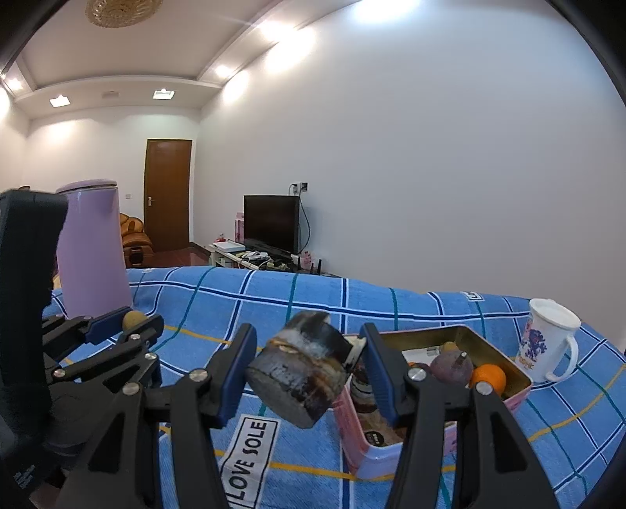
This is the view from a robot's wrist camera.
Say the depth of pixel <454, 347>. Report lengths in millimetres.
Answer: Approximately 251 millimetres
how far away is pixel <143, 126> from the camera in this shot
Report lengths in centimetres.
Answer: Approximately 300.2 centimetres
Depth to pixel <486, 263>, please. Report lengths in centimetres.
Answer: Approximately 92.9 centimetres
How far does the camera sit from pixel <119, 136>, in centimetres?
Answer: Approximately 274.5 centimetres
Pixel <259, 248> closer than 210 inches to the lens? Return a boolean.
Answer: True
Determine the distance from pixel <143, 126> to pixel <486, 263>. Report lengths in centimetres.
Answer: Approximately 500.1 centimetres
